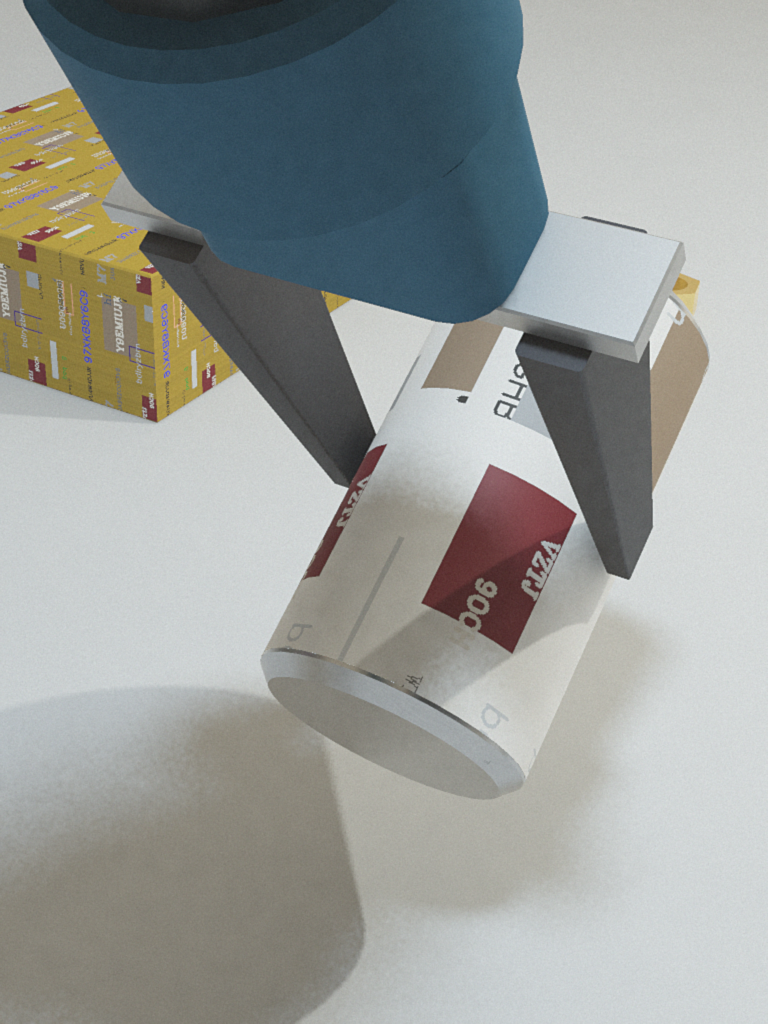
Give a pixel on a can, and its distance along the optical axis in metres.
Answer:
(460, 568), 0.348 metres

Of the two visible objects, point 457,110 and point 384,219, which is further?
point 384,219

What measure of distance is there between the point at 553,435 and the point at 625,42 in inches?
33.45

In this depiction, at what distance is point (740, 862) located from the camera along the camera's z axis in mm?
413

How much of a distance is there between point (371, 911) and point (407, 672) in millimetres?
84

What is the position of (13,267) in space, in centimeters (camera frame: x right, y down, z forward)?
(-13.8, -9.1, 60.7)

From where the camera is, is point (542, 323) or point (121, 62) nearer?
point (121, 62)

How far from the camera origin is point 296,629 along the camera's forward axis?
35.5 cm

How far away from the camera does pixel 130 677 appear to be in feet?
1.544

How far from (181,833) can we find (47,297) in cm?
26.0

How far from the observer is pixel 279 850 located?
0.411 m

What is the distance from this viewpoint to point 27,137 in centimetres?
69.8

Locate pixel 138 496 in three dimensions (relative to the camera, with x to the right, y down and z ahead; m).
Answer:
(-0.084, -0.005, 0.558)

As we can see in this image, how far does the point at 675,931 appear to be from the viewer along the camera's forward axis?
39.1cm

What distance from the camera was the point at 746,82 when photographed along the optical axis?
101.5 centimetres

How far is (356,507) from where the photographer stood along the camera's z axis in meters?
0.366

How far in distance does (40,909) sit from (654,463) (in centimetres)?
18.1

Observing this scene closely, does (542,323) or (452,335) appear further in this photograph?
(452,335)
